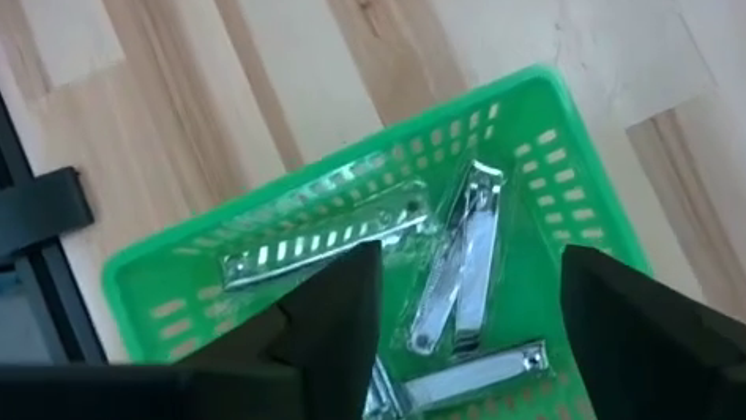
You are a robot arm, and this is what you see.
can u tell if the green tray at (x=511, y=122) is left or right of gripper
right

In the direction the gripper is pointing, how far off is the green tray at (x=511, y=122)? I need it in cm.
8.0 centimetres

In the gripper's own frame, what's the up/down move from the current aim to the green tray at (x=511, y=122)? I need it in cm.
up 0.9 centimetres

